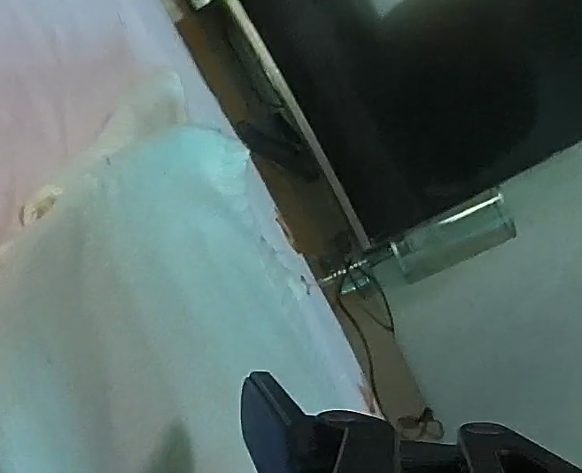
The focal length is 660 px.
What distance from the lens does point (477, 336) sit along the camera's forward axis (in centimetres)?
120.2

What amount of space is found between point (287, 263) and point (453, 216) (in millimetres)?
681

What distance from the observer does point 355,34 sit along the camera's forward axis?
0.836 m

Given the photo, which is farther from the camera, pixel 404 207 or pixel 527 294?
pixel 527 294

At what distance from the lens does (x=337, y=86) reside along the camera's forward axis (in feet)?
2.819

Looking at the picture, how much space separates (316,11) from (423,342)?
0.652 metres

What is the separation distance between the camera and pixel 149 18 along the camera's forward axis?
357 mm

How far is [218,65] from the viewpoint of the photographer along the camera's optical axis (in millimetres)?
849

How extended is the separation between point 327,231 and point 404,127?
204 mm

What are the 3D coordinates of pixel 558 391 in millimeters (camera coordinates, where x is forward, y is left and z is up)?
(1215, -540, -297)

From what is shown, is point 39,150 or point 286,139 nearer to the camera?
point 39,150

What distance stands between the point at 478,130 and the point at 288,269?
555 millimetres

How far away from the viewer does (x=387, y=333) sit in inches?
44.35

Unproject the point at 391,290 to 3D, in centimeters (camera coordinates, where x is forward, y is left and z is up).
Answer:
(119.8, -18.4, -9.6)

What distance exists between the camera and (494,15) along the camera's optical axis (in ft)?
2.650

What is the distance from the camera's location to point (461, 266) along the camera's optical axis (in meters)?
1.173

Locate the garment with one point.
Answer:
(117, 290)

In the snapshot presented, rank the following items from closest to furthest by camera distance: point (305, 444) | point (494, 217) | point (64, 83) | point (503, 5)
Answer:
point (305, 444) < point (64, 83) < point (503, 5) < point (494, 217)
